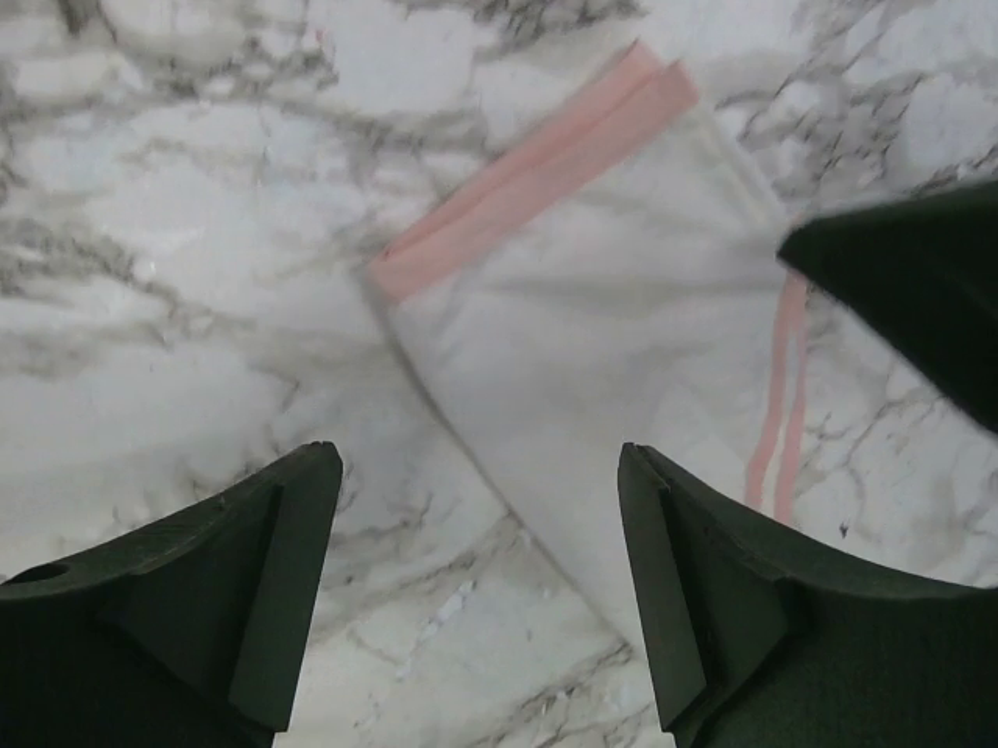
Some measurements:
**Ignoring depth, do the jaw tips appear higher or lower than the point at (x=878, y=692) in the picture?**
The jaw tips are higher in the picture.

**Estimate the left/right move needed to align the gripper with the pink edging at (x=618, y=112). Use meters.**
Approximately 0.051 m right.

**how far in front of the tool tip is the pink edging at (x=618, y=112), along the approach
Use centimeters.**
Looks like 15.1 cm.

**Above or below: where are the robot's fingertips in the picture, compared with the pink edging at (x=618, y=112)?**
The robot's fingertips appear below the pink edging at (x=618, y=112) in the picture.

